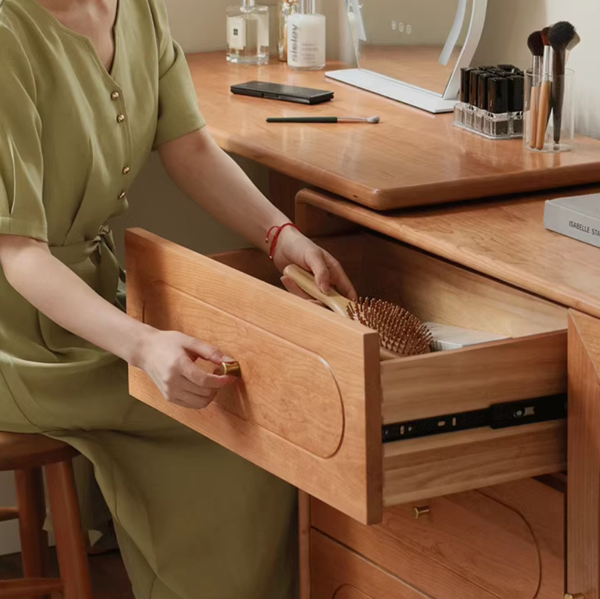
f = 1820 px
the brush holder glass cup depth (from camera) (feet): 8.7
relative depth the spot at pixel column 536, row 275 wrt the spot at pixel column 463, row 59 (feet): -2.4
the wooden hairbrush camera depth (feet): 7.6
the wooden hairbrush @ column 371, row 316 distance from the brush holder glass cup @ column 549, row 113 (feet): 1.7
